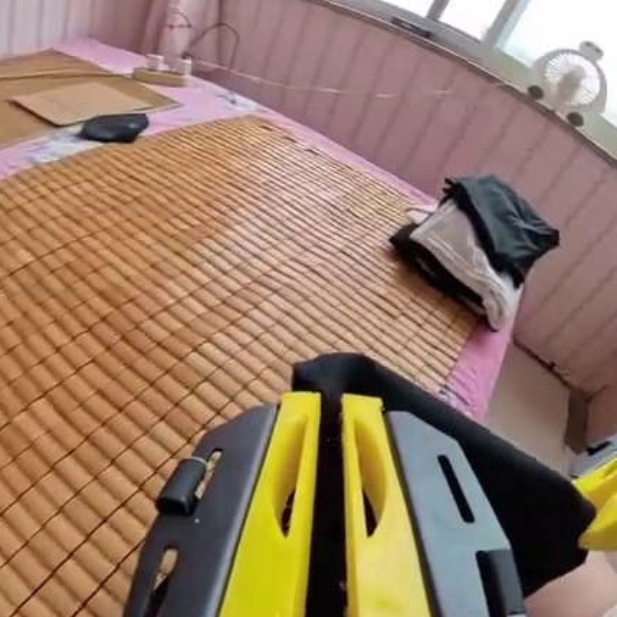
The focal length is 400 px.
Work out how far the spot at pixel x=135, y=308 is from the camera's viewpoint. ~54.4 cm
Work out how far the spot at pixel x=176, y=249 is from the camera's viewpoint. ~66.3 cm
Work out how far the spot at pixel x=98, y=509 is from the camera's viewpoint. ~34.0 cm
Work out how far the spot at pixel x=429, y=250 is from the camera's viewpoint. ~78.8 cm
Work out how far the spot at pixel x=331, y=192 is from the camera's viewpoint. ~100.2 cm
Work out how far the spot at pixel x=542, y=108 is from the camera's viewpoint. ~133.9 cm
